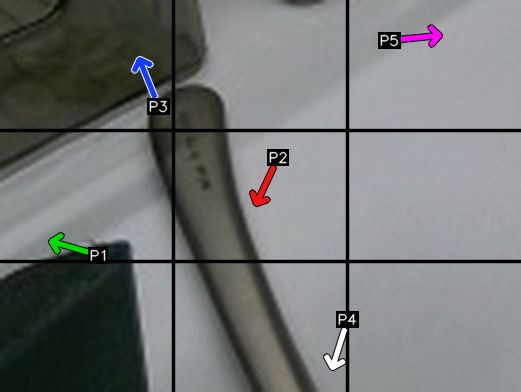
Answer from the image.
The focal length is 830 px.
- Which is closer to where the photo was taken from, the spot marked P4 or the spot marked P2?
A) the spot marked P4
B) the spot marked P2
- A
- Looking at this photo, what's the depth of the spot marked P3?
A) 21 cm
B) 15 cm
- A
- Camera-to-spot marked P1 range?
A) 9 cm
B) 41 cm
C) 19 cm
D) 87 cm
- C
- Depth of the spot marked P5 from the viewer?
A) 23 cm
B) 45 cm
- A
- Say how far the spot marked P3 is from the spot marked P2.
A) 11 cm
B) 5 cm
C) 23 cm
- B
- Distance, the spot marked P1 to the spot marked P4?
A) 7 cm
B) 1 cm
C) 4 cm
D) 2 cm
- A
